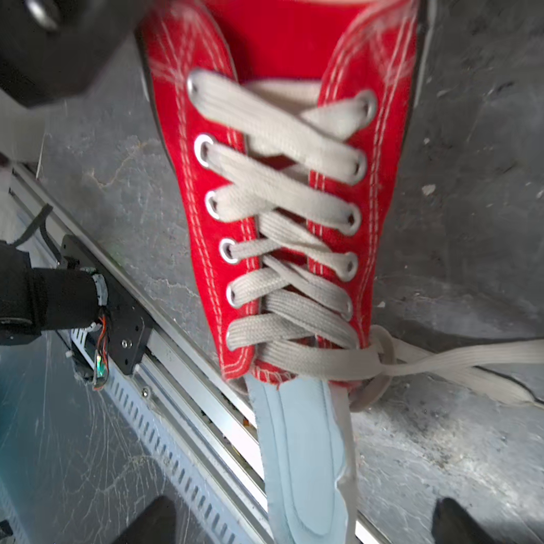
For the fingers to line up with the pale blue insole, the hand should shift 0.3 centimeters to the left.
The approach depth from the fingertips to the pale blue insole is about 3.3 centimeters.
